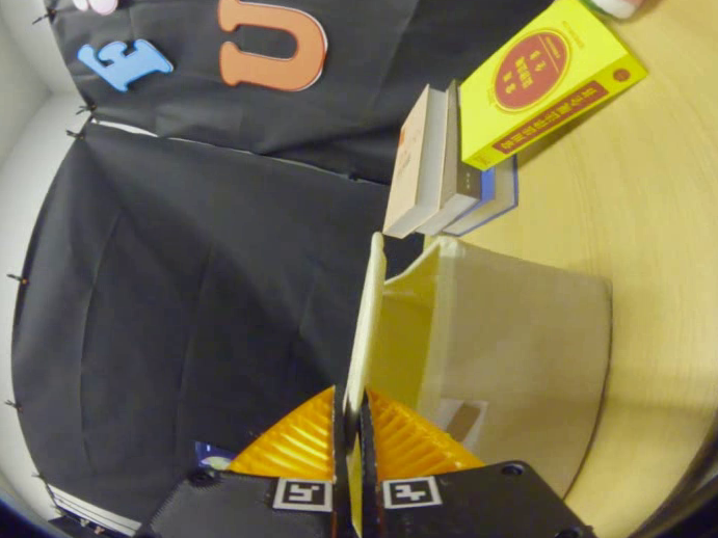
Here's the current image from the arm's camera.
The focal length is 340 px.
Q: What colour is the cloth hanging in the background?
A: Black
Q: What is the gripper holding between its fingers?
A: The edge of the storage box
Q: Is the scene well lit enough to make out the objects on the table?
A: Yes, the lighting is bright enough to see the objects on the table clearly.
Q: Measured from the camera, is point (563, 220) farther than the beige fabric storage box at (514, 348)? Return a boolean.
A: True
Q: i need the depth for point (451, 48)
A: 527 millimeters
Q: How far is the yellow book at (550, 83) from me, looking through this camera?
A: 253 millimeters
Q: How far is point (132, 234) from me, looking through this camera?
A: 1026 millimeters
